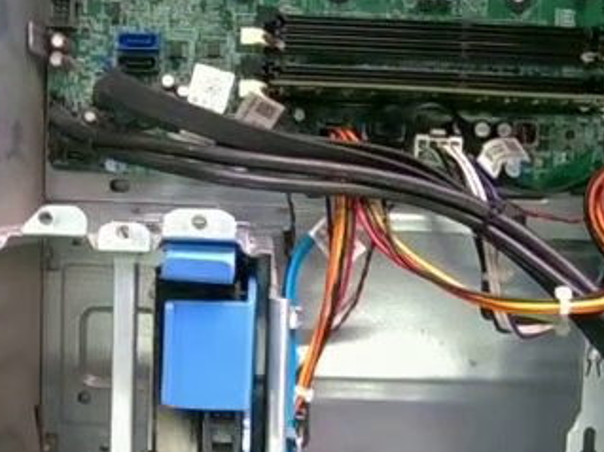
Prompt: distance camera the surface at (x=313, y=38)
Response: 30.5 centimetres

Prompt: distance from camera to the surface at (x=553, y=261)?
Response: 24.9 centimetres

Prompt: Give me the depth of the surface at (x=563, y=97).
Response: 28.7 centimetres

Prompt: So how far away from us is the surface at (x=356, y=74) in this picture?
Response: 30.5 centimetres

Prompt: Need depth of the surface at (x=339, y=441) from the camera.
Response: 33.8 centimetres

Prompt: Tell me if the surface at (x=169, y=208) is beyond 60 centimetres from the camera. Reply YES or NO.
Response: NO

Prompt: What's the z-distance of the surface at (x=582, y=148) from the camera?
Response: 32.3 centimetres

